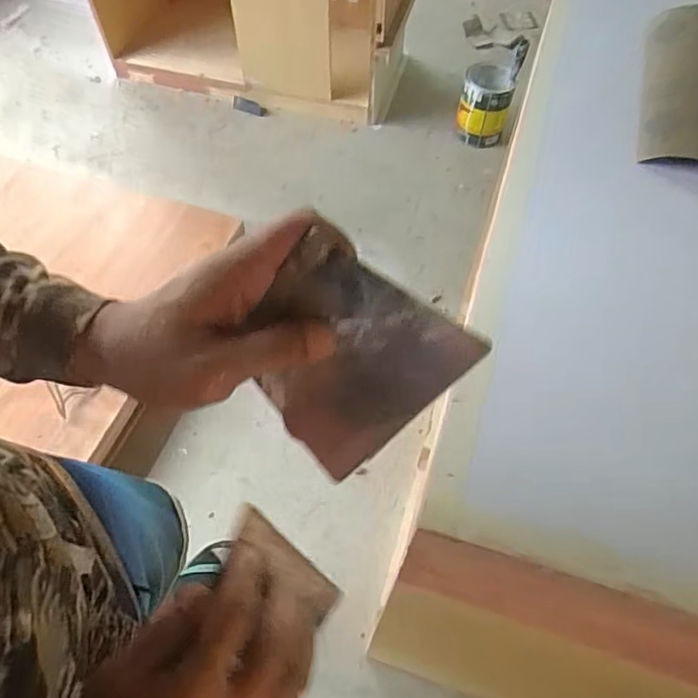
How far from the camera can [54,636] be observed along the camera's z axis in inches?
12.84

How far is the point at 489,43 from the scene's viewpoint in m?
2.080

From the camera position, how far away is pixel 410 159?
6.225ft

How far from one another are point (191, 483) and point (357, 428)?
1.112m

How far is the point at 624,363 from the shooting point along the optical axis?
0.670m

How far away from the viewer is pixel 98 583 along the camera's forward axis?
45.2cm

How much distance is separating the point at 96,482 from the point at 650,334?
61.2cm

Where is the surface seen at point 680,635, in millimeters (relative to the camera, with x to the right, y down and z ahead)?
(226, 195, 396)

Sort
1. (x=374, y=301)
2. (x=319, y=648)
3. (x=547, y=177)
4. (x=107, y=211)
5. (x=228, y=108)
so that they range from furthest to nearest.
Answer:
(x=228, y=108) > (x=107, y=211) > (x=319, y=648) > (x=547, y=177) > (x=374, y=301)

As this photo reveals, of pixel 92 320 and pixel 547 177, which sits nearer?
pixel 92 320

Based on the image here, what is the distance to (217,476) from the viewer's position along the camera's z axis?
52.58 inches

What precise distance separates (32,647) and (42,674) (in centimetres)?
1.9

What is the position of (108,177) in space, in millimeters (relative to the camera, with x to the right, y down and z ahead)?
(-737, -524, 1784)

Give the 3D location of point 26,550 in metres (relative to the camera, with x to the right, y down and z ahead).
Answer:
(-0.176, 0.110, 0.318)

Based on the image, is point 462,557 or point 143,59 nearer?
point 462,557

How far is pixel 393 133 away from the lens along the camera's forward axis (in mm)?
1894

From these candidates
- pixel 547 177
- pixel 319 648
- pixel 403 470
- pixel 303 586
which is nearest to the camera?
pixel 303 586

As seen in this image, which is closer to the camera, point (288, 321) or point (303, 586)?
point (288, 321)

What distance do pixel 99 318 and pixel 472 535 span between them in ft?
0.882

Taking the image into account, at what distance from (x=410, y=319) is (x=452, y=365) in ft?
0.099

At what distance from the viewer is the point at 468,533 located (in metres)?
0.390

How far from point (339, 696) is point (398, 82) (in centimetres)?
185.0

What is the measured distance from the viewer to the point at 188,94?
6.425 feet
